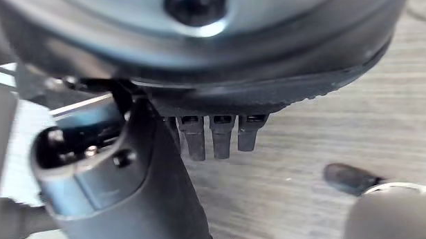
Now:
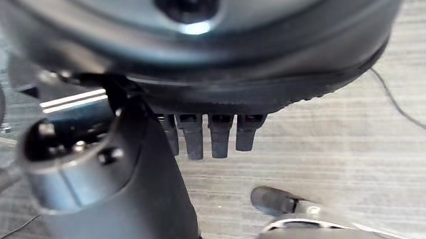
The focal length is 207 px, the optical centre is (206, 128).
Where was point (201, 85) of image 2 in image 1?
on the gripper
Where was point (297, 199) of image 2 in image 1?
[378, 179]
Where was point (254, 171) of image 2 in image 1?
[330, 148]
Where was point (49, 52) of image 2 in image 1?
on the gripper
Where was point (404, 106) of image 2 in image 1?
out of view
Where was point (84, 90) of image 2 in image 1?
moved
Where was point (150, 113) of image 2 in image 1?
on the gripper
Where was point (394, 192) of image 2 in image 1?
out of view
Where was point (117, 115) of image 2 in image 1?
on the gripper
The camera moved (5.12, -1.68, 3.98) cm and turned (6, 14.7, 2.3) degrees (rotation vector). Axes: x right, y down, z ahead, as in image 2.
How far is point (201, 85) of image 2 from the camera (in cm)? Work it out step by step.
Same point in image 1: it moves with the camera, so can't triangulate
Depth by eye ≈ 6.4 cm
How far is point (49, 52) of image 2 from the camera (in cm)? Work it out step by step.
Same point in image 1: it moves with the camera, so can't triangulate
Depth by eye ≈ 5.2 cm
